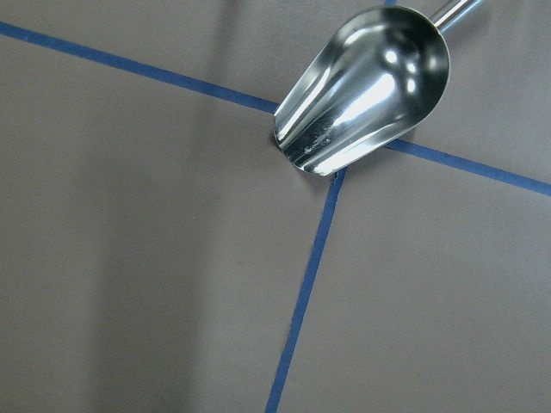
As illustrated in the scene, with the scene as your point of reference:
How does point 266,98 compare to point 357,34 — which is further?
point 266,98

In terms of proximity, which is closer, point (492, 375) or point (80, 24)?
point (80, 24)

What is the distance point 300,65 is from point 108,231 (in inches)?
8.58

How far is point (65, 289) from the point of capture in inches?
13.50

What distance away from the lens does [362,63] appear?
1.050ft

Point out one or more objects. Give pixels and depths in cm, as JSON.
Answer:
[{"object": "metal scoop", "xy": [370, 87], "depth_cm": 32.2}]

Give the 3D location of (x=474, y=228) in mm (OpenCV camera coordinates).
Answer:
(179, 21, 359)

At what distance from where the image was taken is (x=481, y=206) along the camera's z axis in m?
0.36

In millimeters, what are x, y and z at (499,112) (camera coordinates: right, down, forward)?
(199, -83, 354)

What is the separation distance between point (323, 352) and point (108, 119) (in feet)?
0.91

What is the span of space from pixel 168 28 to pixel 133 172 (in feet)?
0.41

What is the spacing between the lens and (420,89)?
316 mm

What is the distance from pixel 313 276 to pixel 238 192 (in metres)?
0.10

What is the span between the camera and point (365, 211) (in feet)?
1.16

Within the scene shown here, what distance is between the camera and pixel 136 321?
34.8 cm

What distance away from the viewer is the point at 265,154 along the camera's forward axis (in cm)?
34.7

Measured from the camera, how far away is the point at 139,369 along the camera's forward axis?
35.0cm

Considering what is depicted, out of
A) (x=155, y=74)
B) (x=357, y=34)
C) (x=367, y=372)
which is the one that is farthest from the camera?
(x=367, y=372)
